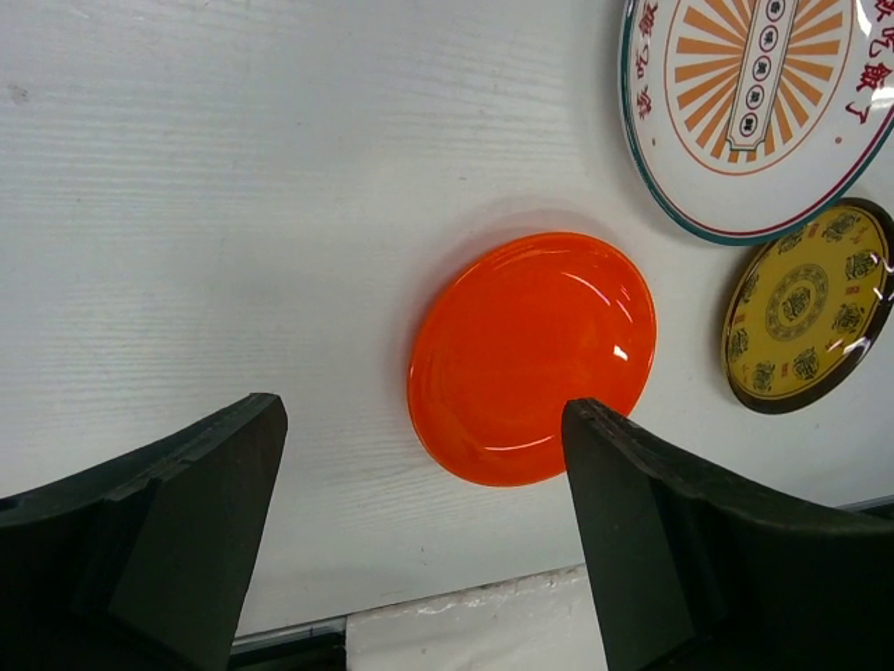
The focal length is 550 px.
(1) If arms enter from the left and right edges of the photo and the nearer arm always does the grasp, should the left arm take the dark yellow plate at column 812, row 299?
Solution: No.
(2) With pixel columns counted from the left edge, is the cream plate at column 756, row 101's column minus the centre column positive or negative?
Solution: Positive.
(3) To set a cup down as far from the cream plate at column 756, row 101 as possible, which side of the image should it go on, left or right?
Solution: Left.
